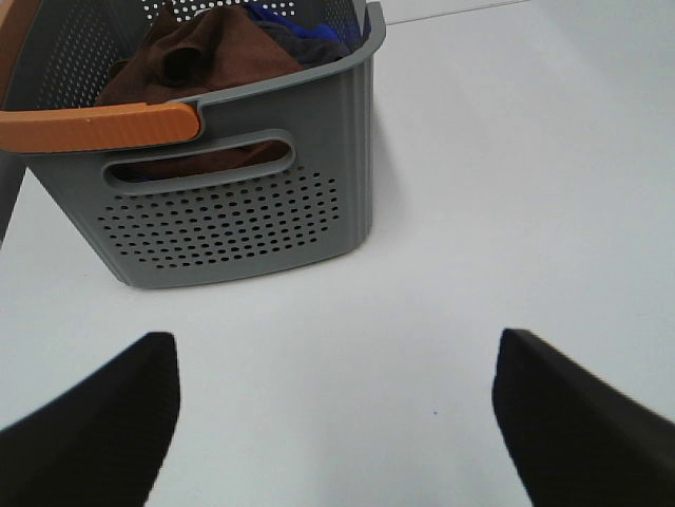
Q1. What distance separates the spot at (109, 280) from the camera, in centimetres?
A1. Its depth is about 46.1 centimetres.

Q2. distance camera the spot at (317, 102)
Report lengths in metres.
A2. 0.317 metres from the camera.

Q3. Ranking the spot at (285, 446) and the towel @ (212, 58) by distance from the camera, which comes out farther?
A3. The towel @ (212, 58).

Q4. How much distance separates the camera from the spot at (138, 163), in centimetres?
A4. Depth: 34.0 centimetres.

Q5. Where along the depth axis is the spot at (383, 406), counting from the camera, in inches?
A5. I'd say 14.5 inches.

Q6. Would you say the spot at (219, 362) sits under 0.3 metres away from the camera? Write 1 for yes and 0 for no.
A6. 0

